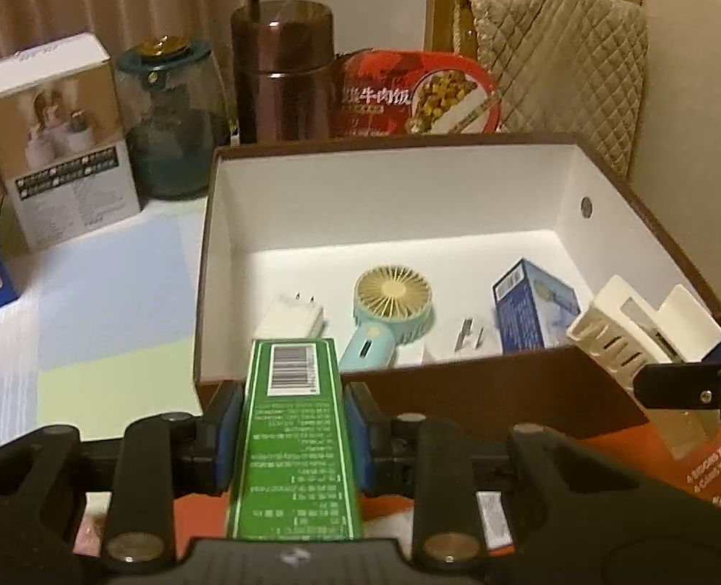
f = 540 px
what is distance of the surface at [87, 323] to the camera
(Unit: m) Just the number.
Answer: 0.431
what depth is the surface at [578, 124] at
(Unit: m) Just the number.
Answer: 0.826
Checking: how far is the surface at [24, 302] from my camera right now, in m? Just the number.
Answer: 0.441
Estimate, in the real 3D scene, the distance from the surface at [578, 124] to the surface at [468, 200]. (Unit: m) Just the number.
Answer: 0.460
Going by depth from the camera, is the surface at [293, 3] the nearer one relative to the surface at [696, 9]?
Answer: yes
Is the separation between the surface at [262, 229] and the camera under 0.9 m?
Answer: yes
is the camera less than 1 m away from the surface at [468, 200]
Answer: yes
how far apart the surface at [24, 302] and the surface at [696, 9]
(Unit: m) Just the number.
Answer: 1.097
